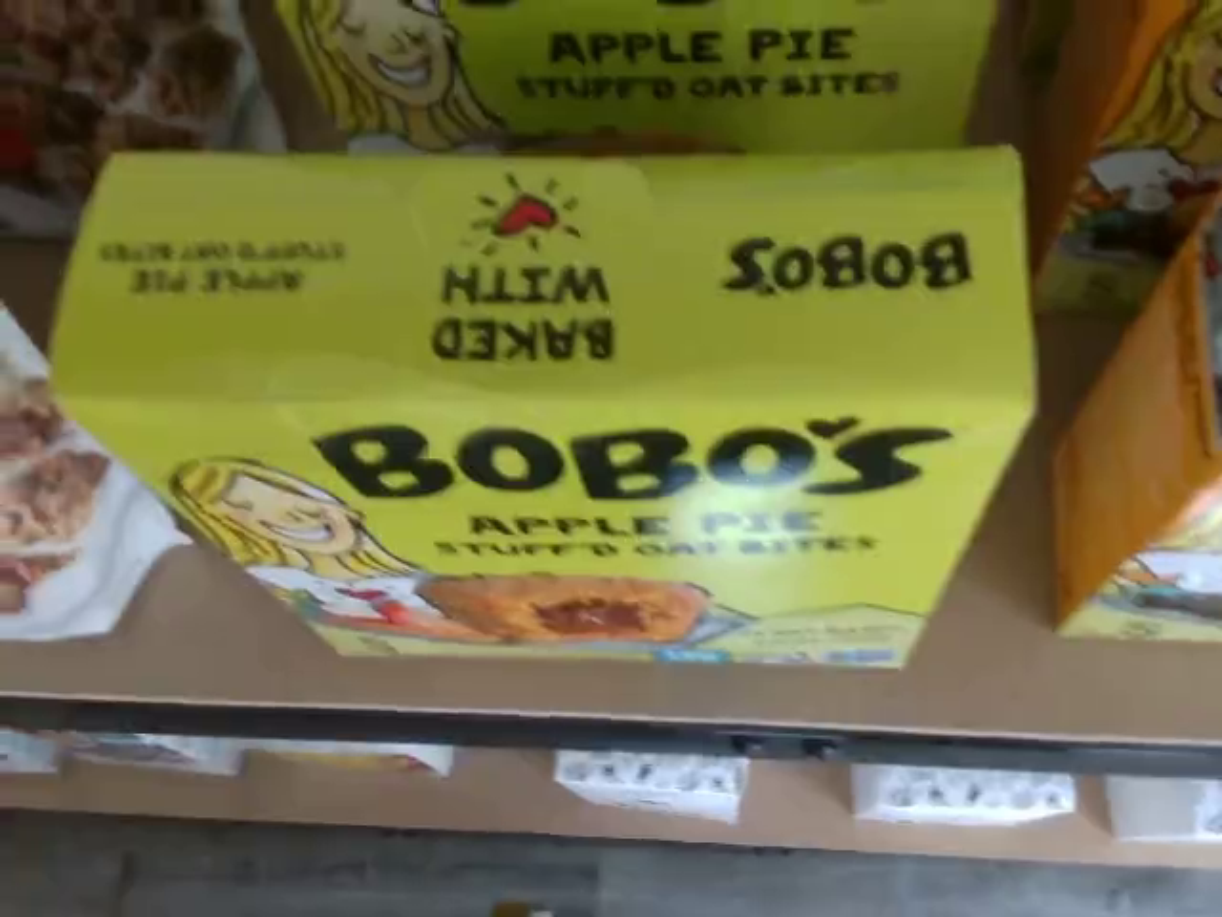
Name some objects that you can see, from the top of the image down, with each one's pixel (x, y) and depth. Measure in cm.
- yellow-green snack box: [413, 75]; 26.8 cm
- white snack bag: [84, 83]; 31.4 cm
- orange snack box: [1125, 155]; 27.7 cm
- yellow-green snack box: [726, 409]; 17.7 cm
- orange snack box: [1138, 469]; 24.3 cm
- white snack bag: [81, 533]; 29.7 cm
- small white box: [20, 751]; 91.9 cm
- white snack bag: [195, 755]; 89.9 cm
- white snack bag: [438, 759]; 92.6 cm
- small white box: [713, 788]; 75.8 cm
- small white box: [892, 793]; 75.0 cm
- small white box: [1142, 809]; 82.6 cm

